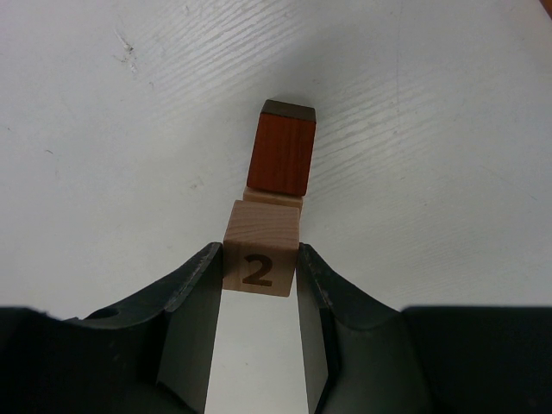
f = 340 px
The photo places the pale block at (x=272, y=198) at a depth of 16.4 centimetres.
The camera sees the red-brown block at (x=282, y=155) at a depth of 16.7 centimetres.
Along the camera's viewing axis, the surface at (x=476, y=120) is 19.3 centimetres out.
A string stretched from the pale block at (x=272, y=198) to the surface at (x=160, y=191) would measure 10.7 centimetres.
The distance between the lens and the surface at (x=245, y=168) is 22.2 centimetres.
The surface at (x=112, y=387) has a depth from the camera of 5.3 centimetres.
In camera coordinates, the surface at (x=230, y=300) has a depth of 28.6 centimetres.
